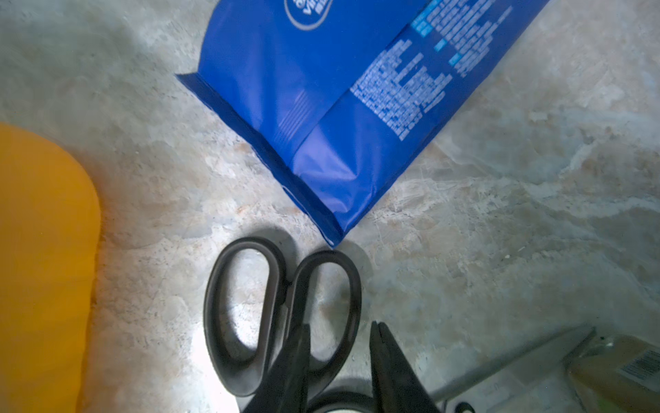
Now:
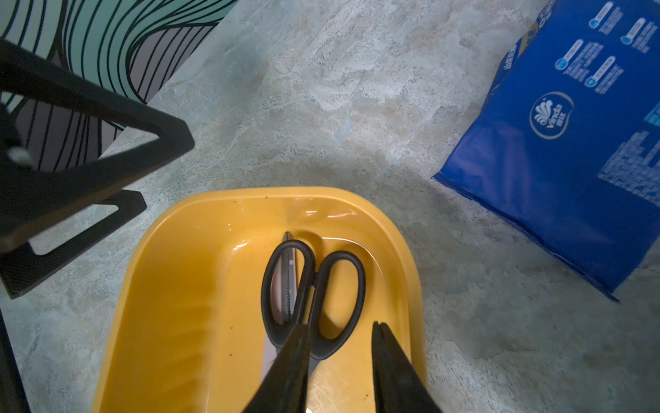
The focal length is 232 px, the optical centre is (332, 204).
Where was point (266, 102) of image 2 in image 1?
out of view
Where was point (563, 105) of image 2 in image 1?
out of view
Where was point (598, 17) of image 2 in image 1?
out of view
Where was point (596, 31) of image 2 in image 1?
out of view
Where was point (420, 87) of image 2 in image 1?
out of view
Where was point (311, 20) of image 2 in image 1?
out of view
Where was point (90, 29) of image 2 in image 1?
out of view
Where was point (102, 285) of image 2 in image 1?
out of view
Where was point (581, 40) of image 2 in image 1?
out of view
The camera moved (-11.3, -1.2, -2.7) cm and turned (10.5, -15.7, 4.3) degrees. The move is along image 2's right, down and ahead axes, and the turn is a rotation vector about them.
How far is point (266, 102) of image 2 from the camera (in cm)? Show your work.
Match in image 1: out of view, so can't triangulate
Estimated depth: about 21.2 cm
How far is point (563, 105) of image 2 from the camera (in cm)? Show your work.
Match in image 1: out of view, so can't triangulate
Estimated depth: about 12.9 cm
